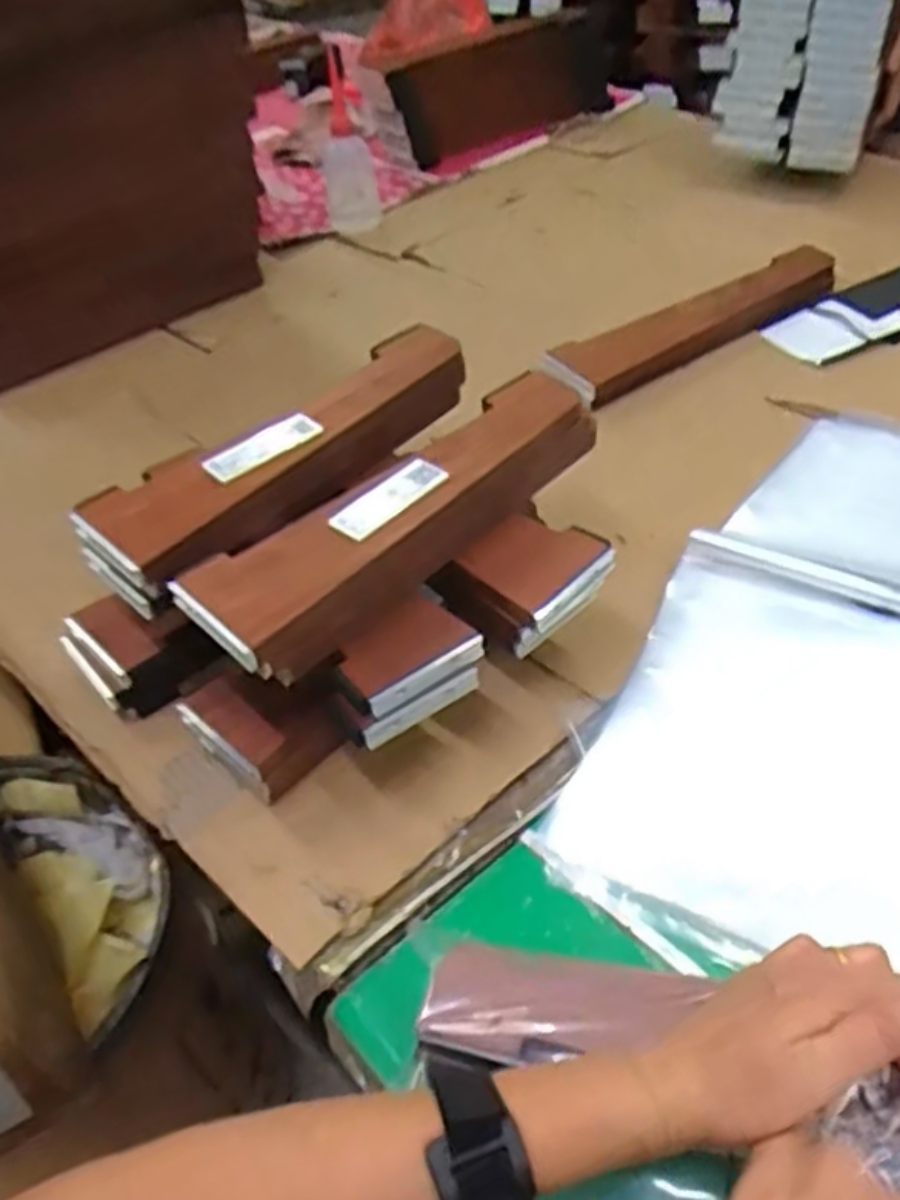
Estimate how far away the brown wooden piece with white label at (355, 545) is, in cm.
58.3
